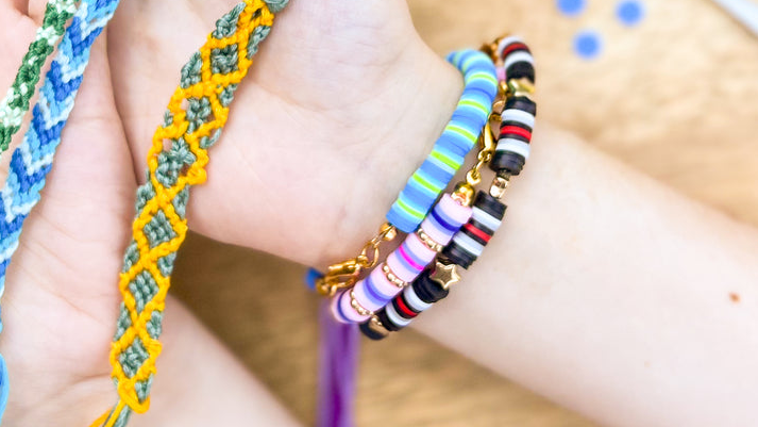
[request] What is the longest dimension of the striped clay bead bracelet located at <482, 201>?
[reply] 73 millimetres
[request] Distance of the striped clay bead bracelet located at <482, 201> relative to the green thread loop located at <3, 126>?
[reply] 110 millimetres
